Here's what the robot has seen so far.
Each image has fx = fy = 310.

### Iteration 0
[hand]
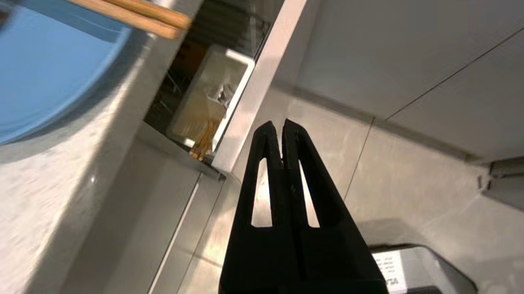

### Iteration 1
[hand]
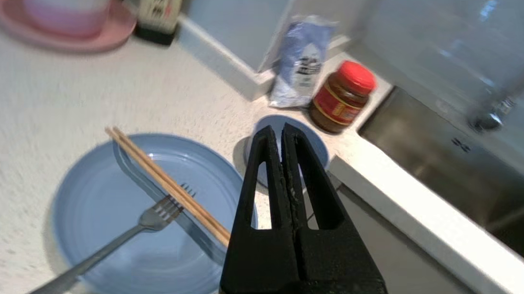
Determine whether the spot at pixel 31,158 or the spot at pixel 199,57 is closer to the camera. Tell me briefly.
The spot at pixel 31,158, it seems.

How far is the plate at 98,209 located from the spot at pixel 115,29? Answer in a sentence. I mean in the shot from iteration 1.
It's about 13.1 inches.

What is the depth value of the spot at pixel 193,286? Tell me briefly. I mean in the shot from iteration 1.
Somewhere near 10.9 inches.

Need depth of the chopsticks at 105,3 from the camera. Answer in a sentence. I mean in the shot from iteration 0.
The chopsticks at 105,3 sit about 6.8 inches away.

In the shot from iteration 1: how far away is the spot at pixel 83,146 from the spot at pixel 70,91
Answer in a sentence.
It comes to 3.8 inches.

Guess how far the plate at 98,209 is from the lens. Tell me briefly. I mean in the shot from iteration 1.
Roughly 11.5 inches from the viewpoint.

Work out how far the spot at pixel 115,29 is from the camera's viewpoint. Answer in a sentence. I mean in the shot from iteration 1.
It's 19.4 inches away.

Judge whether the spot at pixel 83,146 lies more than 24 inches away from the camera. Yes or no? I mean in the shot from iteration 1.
No

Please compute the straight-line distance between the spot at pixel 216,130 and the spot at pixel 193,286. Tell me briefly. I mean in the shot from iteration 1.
8.8 inches

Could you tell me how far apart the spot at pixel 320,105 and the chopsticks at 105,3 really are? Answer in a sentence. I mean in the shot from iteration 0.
My estimate is 36.5 inches.

